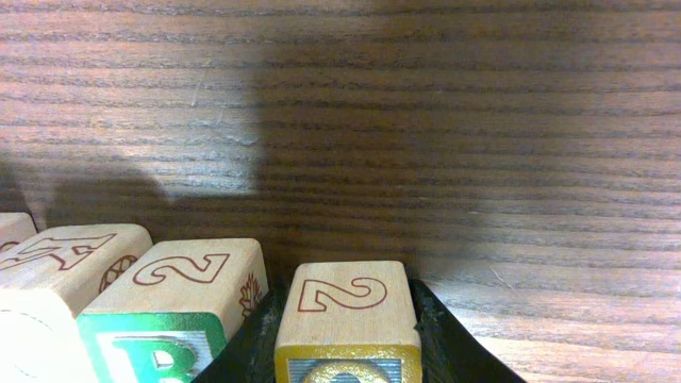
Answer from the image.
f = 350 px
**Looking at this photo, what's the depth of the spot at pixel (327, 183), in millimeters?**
87mm.

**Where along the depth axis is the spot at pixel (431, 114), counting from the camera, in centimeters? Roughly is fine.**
8cm.

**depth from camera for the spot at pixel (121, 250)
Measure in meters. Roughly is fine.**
0.08m.

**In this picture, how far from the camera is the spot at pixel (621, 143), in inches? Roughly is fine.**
3in.

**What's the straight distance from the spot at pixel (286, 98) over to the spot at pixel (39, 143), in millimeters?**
65mm.

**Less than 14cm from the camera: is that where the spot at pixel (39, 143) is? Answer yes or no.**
Yes.

